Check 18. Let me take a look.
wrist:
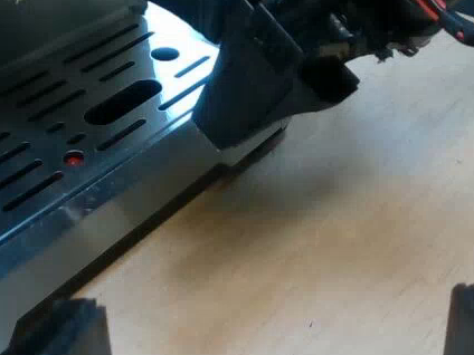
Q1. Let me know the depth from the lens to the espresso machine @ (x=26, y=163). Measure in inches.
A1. Roughly 14.0 in

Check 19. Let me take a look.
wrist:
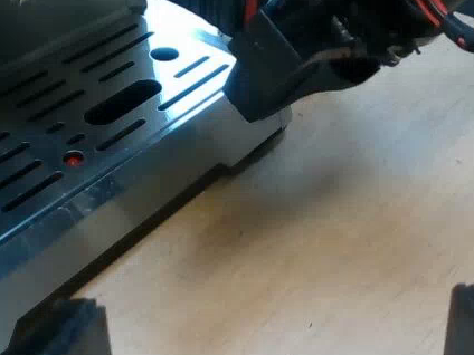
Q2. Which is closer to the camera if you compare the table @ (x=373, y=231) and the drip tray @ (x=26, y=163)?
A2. The drip tray

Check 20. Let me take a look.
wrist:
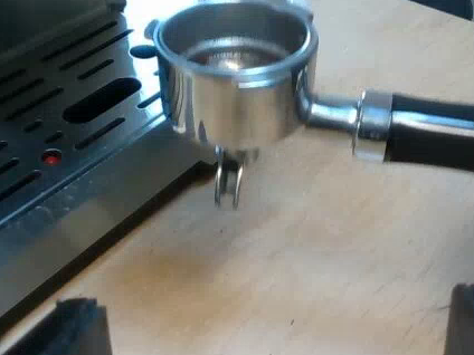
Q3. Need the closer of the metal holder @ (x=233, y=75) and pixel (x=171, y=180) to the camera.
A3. The metal holder @ (x=233, y=75)

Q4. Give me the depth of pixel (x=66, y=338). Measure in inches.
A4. Roughly 3.9 in

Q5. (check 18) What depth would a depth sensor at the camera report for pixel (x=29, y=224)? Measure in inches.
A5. Roughly 12.6 in

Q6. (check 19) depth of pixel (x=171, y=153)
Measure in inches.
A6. Roughly 14.9 in

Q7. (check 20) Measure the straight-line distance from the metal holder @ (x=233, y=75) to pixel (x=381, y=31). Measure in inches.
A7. Roughly 15.1 in

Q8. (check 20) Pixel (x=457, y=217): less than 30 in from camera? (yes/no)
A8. Yes

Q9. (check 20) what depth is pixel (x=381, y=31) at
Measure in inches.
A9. Roughly 23.7 in

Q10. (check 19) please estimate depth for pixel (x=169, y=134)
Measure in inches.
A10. Roughly 14.9 in

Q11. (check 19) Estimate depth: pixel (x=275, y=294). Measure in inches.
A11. Roughly 14.5 in

